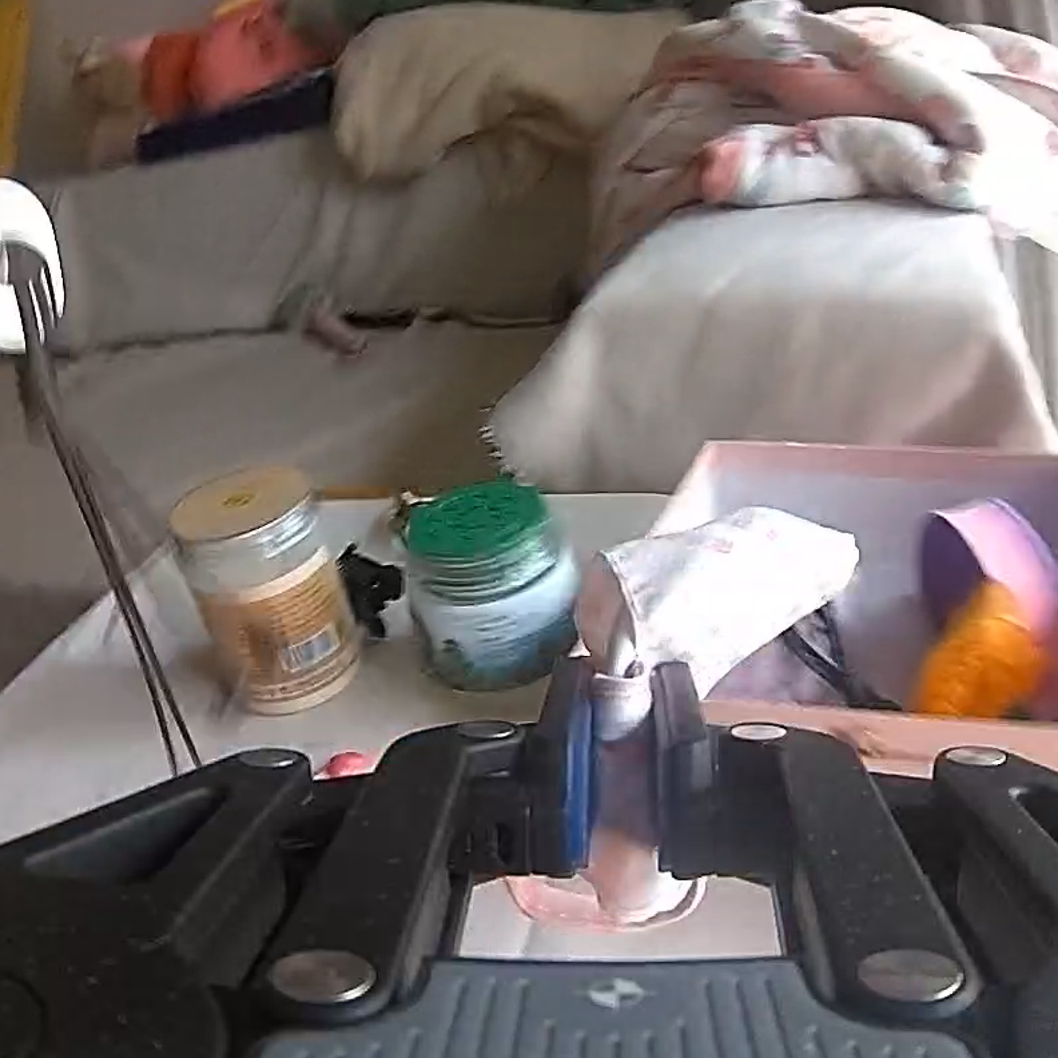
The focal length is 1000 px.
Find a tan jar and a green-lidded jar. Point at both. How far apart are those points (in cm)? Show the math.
Tan jar: pixel (278, 600), depth ≈ 42.7 cm
Green-lidded jar: pixel (489, 595), depth ≈ 41.2 cm
Gap in the image plane ≈ 9.9 cm
Depth gap = 42.7 − 41.2 = 1.5 cm
Total distance = √(gap in the image plane² + depth gap²) = √(9.9² + 1.5²) = 10.0 cm
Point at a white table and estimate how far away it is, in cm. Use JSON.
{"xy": [40, 723], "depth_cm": 45.9}
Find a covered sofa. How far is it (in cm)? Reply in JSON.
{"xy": [334, 362], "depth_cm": 113.5}
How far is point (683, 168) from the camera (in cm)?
81.2
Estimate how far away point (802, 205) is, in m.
0.665
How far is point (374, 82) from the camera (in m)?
1.123
